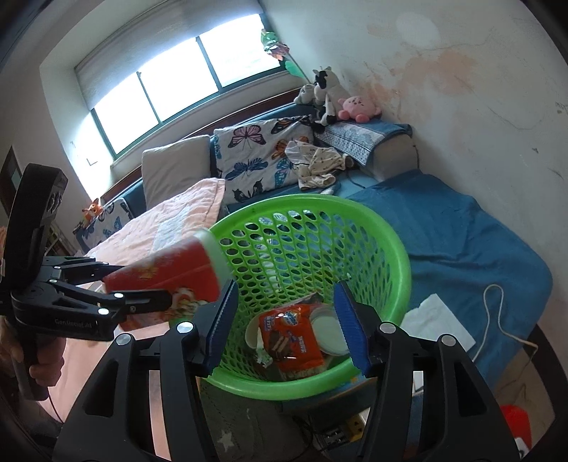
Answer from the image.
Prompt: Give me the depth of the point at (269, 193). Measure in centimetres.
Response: About 110 centimetres from the camera.

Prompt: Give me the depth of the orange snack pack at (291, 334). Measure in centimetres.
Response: About 29 centimetres from the camera.

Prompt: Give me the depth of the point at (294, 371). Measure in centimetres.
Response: About 26 centimetres from the camera.

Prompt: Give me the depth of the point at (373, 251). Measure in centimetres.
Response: About 26 centimetres from the camera.

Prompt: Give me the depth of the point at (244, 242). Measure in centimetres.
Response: About 34 centimetres from the camera.

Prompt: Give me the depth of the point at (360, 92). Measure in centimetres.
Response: About 96 centimetres from the camera.

